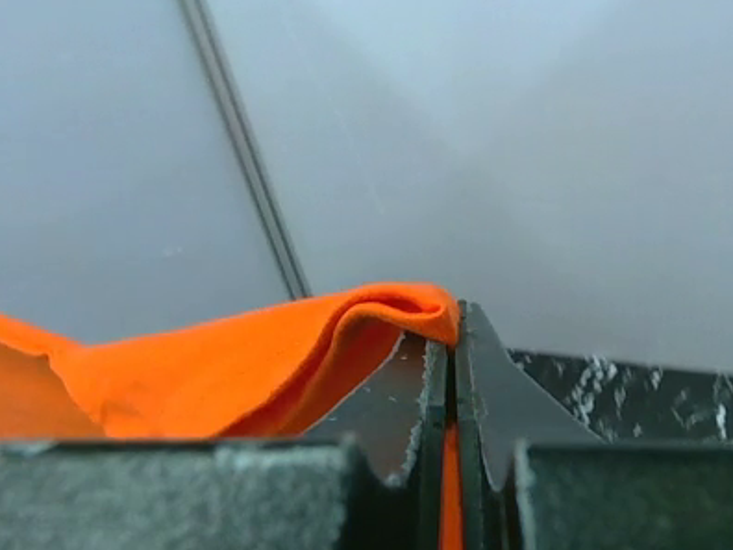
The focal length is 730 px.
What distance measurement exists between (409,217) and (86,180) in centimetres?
44.8

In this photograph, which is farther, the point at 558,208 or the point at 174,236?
the point at 174,236

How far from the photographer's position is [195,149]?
1138 mm

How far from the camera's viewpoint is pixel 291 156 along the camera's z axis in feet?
3.842

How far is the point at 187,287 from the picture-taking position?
1147mm

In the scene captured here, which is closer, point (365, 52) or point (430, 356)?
point (430, 356)

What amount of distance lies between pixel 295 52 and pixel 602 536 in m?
1.074

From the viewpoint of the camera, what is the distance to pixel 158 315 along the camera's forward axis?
111.2 cm

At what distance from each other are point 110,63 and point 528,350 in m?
0.727

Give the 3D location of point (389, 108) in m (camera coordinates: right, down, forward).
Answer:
(0.033, -0.233, 1.004)

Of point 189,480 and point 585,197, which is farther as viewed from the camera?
point 585,197

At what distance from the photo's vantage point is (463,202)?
1018 mm

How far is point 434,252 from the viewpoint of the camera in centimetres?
110.5

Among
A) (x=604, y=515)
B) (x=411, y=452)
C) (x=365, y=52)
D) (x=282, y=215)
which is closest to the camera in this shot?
(x=604, y=515)

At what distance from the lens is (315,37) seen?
101.0 centimetres

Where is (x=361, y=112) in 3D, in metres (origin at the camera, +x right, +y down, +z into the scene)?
(-0.005, -0.234, 1.034)

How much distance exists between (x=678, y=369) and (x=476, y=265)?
319mm

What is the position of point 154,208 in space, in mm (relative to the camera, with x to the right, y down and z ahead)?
(-304, -99, 1093)

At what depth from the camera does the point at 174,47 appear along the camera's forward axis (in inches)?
43.28

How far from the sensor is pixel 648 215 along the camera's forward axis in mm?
862

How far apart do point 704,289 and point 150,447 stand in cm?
94.3

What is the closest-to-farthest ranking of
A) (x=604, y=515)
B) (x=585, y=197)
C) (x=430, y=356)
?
(x=604, y=515), (x=430, y=356), (x=585, y=197)

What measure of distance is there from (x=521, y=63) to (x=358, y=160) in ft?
1.059
